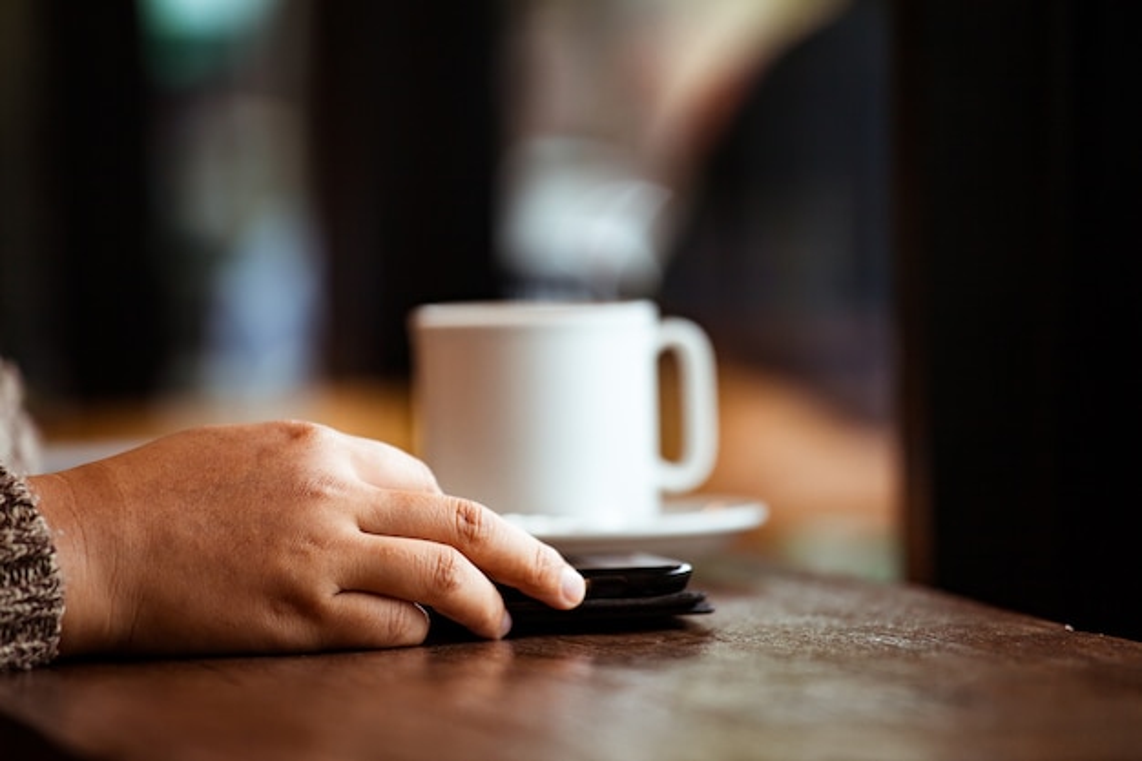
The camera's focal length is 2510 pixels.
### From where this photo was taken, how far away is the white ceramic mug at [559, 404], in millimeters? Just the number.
960

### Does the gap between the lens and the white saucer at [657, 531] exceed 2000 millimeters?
No

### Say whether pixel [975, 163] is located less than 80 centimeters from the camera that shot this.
No

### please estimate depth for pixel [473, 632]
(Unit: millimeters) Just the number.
778

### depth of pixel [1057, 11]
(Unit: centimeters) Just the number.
102.6

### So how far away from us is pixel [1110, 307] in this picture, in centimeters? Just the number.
99.5

